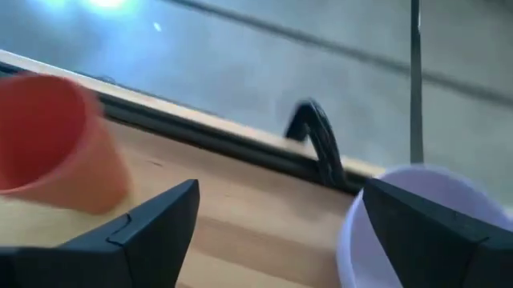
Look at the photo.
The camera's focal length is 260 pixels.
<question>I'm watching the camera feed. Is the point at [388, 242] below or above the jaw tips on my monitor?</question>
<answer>below</answer>
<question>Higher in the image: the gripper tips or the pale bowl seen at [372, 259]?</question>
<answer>the gripper tips</answer>
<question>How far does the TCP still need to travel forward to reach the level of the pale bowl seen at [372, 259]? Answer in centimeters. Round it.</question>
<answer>9</answer>
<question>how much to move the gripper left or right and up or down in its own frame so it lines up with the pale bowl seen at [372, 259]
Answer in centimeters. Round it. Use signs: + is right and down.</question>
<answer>+9, +12</answer>
